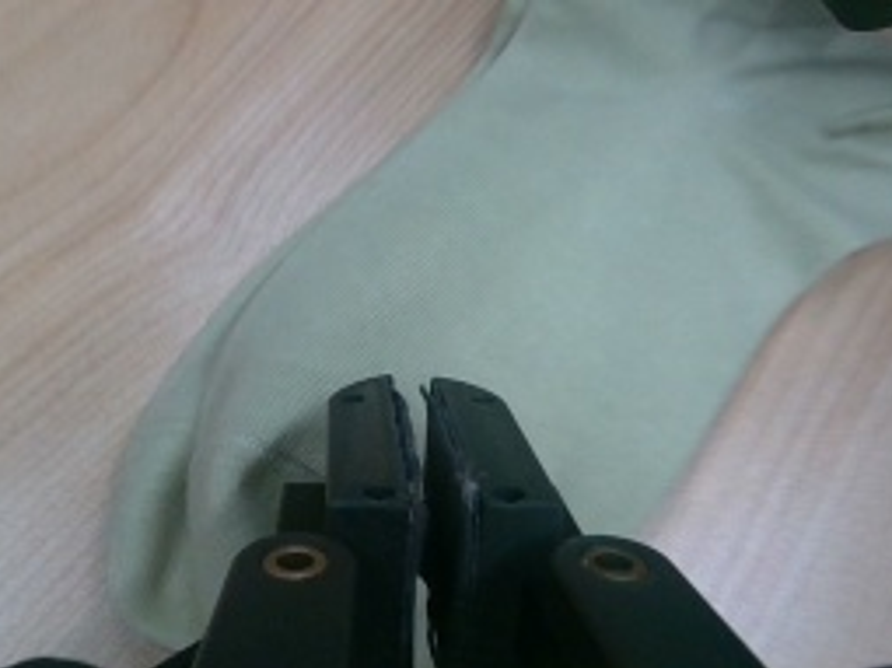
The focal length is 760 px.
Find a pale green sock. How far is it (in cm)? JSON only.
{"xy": [687, 145], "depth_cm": 16.0}
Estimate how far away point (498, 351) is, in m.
0.129
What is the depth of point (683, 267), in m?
0.149
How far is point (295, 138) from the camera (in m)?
0.161
